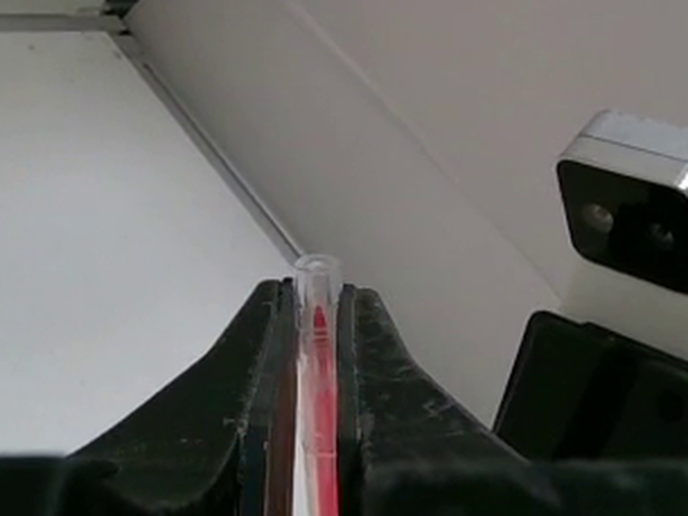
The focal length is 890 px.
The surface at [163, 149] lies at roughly 82.6 cm from the camera.
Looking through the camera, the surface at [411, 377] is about 10.1 cm away.
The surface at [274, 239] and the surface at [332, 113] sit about 14.5 cm from each other.
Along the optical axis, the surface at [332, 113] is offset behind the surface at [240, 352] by 78.1 cm.
